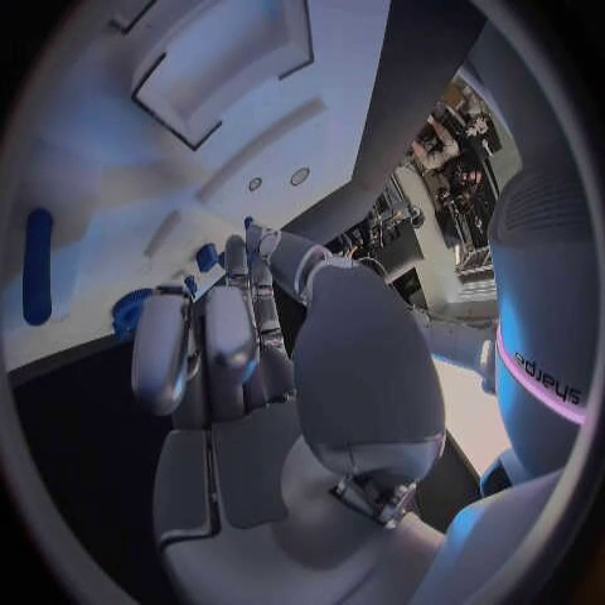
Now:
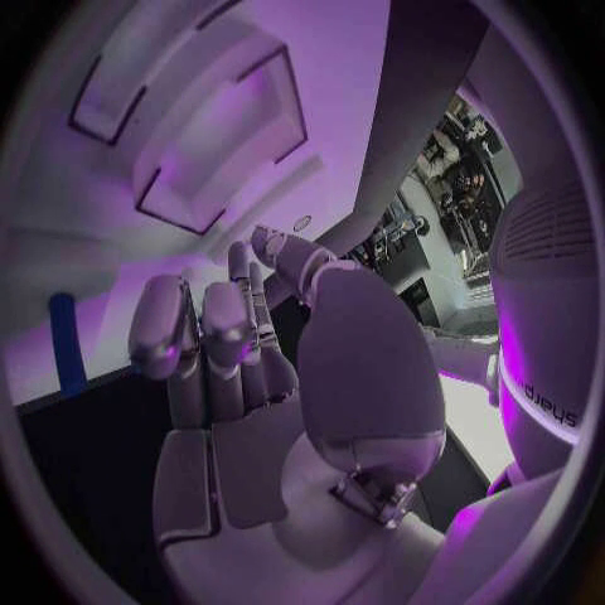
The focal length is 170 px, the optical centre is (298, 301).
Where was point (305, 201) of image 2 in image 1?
[305, 149]
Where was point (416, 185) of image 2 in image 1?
[413, 176]
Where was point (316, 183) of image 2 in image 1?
[317, 131]
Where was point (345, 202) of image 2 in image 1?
[345, 165]
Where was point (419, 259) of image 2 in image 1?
[413, 248]
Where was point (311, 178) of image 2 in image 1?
[313, 123]
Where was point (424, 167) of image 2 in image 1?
[421, 158]
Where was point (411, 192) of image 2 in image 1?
[408, 181]
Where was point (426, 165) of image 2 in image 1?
[424, 157]
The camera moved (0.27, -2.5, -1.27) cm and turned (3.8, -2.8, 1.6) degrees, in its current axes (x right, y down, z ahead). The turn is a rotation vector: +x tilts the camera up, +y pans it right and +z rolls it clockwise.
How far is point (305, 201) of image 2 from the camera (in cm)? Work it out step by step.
In image 1: (305, 149)
Lens distortion: too large to triangulate
Estimated depth ≈ 14.9 cm
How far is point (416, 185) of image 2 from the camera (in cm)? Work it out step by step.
In image 1: (413, 176)
Lens distortion: too large to triangulate
Estimated depth ≈ 253.4 cm
